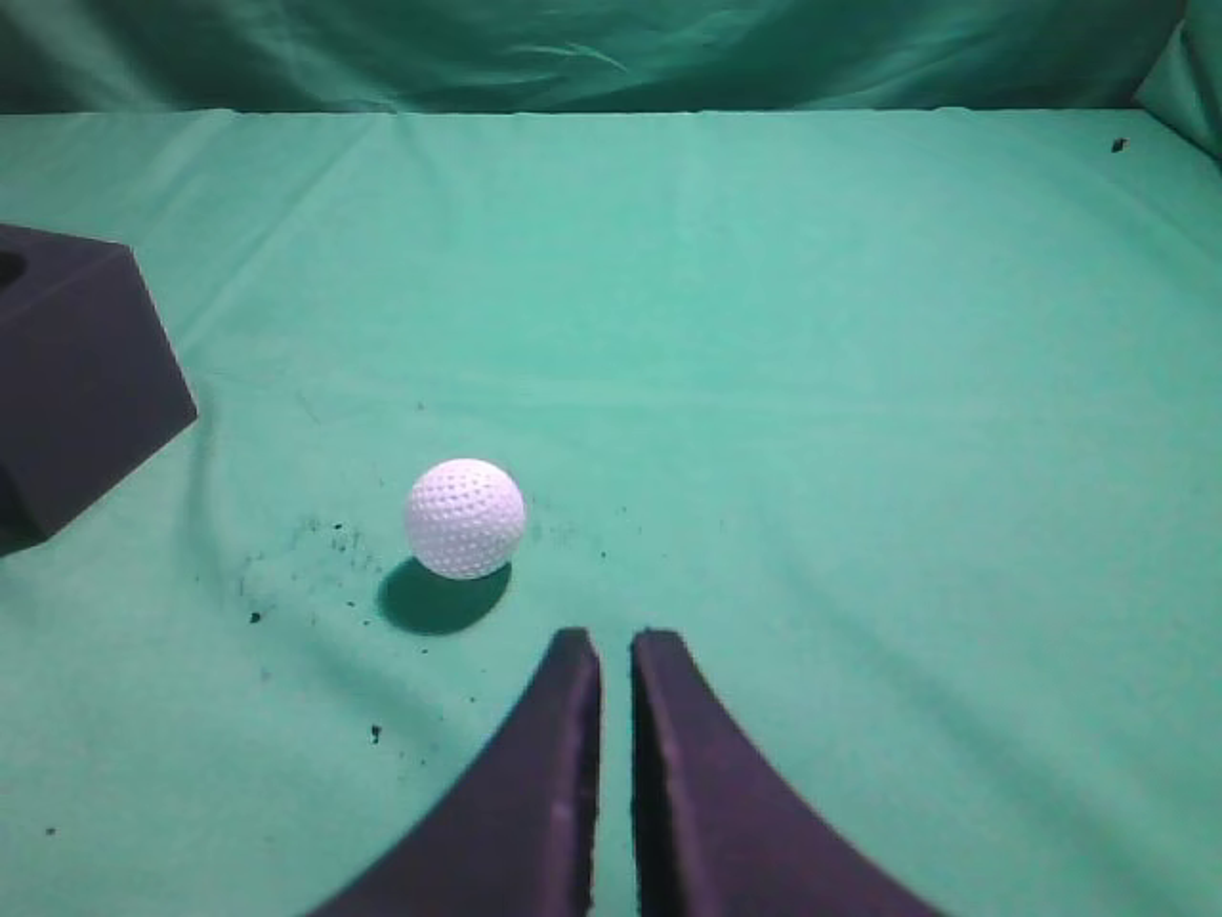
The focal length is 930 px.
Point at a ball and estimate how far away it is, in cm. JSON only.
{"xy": [468, 518], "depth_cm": 29.0}
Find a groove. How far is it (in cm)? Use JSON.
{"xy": [12, 274], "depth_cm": 34.4}
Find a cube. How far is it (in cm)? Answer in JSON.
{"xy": [77, 392], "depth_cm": 33.9}
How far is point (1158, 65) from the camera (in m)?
0.599
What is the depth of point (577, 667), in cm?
10.1
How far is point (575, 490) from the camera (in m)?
0.344
